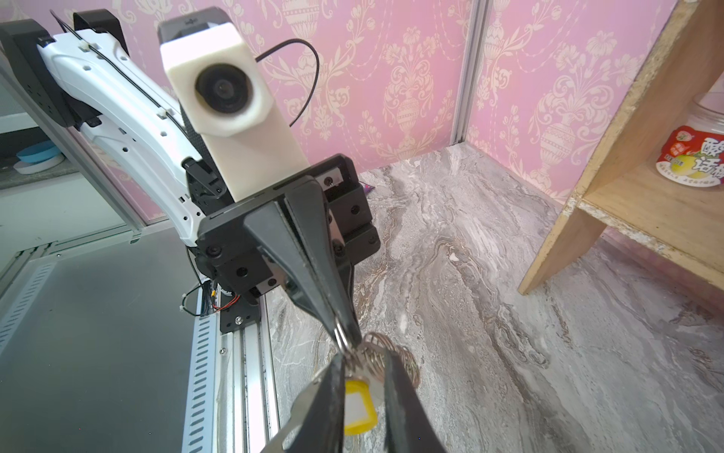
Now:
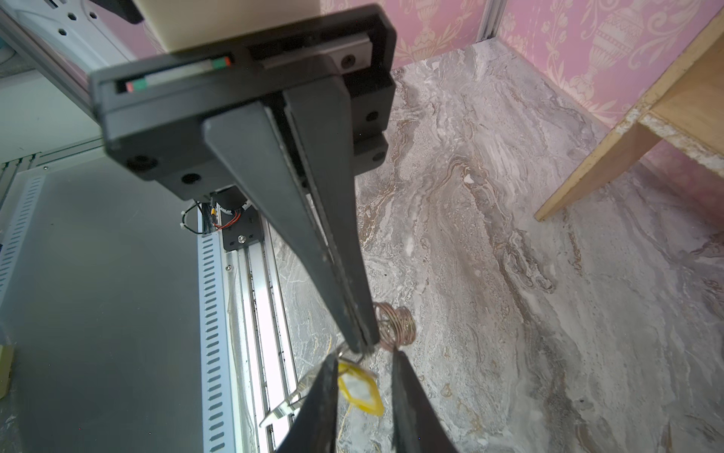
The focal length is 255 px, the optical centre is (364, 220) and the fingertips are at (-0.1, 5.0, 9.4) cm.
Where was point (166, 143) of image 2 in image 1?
[226, 236]
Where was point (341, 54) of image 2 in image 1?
[323, 178]
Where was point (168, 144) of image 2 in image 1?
[227, 237]
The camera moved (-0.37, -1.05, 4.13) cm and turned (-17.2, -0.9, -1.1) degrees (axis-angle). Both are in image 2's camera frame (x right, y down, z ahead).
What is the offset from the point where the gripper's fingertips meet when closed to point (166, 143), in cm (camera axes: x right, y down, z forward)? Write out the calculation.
Same point in image 1: (226, 236)
Lens distortion: small
Corrected for the turn = (226, 236) rotated by (17.2, 0.9, 1.1) degrees = (228, 156)
Shift in x = 228 - 166 = 62 px
Pixels from centre = 228 - 364 = -136 px
Depth = (focal length × move right - pixels from centre × move ahead) / shift = (255 × (-0.37) - (-136) × 4.13) / 62 = (-94.35 - (-561.68)) / 62 = 467.33 / 62 = 7.5 cm
Right of the camera = (x - centre x) × depth / focal length = (166 - 364) × 7.5 / 255 = -5.8 cm
Down from the camera = (y - centre y) × depth / focal length = (143 - 220) × 7.5 / 255 = -2.3 cm
Offset = (right, down, depth) - fingertips = (-5.8, -2.3, 7.5) - (-0.1, 5.0, 9.4) = (-5.7, -7.3, -1.9) cm
Would the fingertips close on that exact spot? no
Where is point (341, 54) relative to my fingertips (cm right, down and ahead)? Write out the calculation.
Same point in image 1: (323, 178)
Lens distortion: small, but non-square pixels can throw off triangulation
Depth by eye ≈ 9.3 cm
Right of the camera ≈ -0.8 cm
Down from the camera ≈ -5.7 cm
Offset = (right, down, depth) - fingertips = (-0.8, -5.7, 9.3) - (-0.1, 5.0, 9.4) = (-0.7, -10.7, -0.1) cm
Would the fingertips close on that exact spot? no
